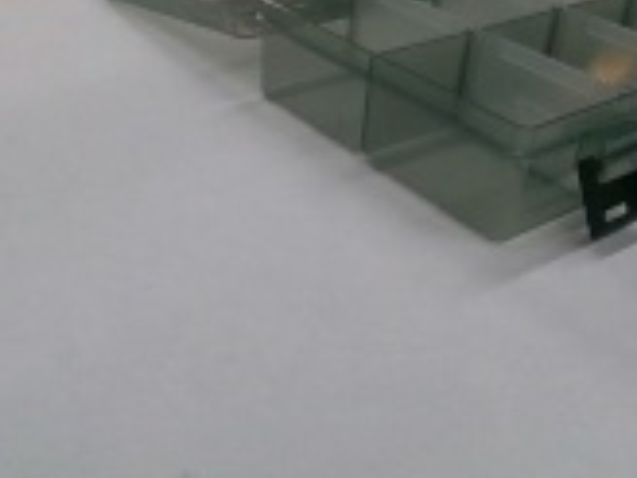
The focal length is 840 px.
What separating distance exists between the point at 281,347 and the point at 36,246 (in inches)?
3.27

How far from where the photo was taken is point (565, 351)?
0.230 m

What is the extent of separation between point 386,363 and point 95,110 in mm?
165

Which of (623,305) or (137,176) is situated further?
(137,176)

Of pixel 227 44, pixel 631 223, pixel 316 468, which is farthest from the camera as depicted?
pixel 227 44

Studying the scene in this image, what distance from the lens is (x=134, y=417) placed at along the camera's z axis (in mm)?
195

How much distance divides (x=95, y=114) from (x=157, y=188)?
60mm

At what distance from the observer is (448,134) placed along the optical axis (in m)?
0.270

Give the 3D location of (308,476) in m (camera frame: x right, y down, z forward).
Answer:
(-0.003, 0.052, 0.187)

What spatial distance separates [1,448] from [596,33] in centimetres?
25.8

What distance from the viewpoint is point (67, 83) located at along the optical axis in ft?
1.101

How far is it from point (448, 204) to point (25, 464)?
0.156 meters

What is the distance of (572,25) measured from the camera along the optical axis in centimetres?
33.1

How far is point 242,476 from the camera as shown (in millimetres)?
185

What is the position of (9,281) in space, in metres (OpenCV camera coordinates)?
(-0.088, 0.012, 0.231)

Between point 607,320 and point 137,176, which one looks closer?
point 607,320

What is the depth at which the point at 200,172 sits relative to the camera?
287 millimetres

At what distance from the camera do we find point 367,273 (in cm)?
24.9

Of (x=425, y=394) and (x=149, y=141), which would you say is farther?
(x=149, y=141)

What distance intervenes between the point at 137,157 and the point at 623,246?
16.2 centimetres

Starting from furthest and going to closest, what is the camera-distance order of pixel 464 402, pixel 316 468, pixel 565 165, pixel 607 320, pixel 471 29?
pixel 471 29
pixel 565 165
pixel 607 320
pixel 464 402
pixel 316 468

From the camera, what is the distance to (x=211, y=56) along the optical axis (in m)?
0.370

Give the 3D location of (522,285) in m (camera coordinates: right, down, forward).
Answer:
(0.058, 0.013, 0.251)
